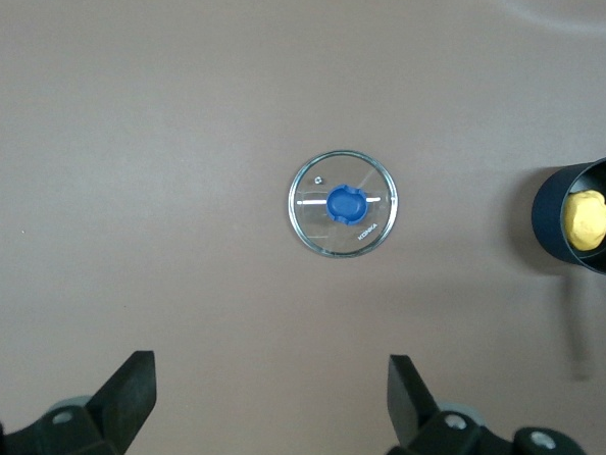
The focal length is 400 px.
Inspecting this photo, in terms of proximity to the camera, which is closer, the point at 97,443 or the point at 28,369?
the point at 97,443

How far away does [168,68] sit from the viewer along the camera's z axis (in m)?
0.623

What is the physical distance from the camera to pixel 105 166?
0.632m

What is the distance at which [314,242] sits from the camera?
63.9 centimetres

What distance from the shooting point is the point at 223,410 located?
25.88 inches

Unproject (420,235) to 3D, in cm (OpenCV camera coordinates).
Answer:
(19.0, 1.2, 64.0)

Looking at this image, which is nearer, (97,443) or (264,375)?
(97,443)

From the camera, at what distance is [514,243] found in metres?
0.641

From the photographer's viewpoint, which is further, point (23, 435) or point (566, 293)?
point (566, 293)

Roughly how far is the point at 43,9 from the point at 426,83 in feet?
2.031

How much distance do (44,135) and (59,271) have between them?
224mm

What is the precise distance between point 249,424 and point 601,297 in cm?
61.7

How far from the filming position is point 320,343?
651 mm

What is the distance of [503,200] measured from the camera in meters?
0.637

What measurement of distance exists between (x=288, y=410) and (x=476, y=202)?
461 millimetres

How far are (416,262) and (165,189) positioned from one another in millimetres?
423

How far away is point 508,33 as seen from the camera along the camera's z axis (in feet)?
2.038

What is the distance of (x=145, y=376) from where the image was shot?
0.461 ft

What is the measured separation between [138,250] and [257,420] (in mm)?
346

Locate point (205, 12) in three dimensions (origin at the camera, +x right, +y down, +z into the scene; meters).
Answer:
(-0.154, -0.339, 0.617)

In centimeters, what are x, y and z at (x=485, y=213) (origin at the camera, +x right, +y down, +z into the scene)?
(29.3, -2.2, 63.8)
